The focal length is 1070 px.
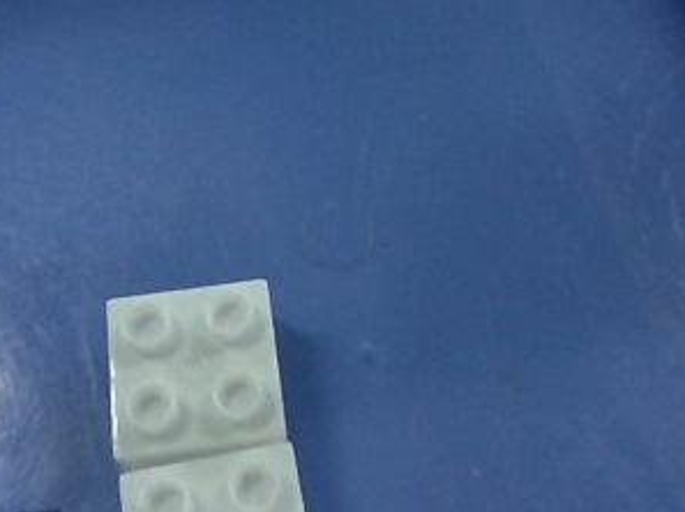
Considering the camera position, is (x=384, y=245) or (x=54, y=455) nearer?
(x=54, y=455)

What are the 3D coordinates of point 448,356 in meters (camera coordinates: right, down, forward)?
(0.022, 0.021, 0.230)

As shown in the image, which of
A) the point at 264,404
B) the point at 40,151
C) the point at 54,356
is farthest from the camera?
the point at 40,151

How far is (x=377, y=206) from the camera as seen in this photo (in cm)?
24.4

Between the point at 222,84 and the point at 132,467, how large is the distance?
98 millimetres

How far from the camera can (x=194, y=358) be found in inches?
8.20

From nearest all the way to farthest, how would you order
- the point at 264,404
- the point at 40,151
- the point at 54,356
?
the point at 264,404 < the point at 54,356 < the point at 40,151

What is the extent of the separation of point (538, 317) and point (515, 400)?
0.02 metres

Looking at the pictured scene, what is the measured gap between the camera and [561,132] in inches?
9.94

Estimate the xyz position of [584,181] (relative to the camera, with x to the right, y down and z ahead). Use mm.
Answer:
(55, -17, 247)

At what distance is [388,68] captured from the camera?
26.1cm

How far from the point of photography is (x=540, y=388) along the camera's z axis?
0.23 metres

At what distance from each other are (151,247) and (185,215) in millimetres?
11

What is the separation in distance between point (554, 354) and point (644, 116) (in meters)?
0.07

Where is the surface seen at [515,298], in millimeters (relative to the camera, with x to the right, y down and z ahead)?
(37, 9, 235)

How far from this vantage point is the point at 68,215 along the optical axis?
242 mm

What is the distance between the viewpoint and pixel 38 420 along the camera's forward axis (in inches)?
8.77

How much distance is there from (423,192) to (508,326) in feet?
0.12

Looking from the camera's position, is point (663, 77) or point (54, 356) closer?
point (54, 356)

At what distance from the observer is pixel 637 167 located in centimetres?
24.8

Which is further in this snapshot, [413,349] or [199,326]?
[413,349]

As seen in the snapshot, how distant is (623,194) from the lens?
24.6 centimetres

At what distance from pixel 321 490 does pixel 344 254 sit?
5.1cm
